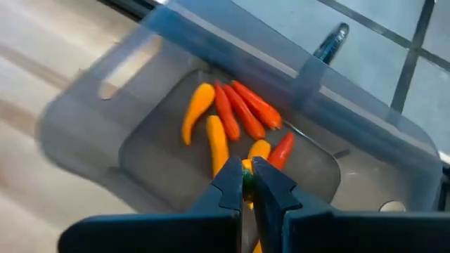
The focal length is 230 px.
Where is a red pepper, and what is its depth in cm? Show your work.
Pixel: (254, 126)
Edge pixels: (223, 86), (262, 138)
Apparent span = sqrt((262 - 223)^2 + (138 - 86)^2) = 65 px
Real span ≈ 5.9 cm
Distance = focal length * real span / apparent span = 230 * 5.9 / 65 = 20.9 cm
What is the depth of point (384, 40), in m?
1.462
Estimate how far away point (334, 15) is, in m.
1.463
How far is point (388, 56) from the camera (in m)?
1.423
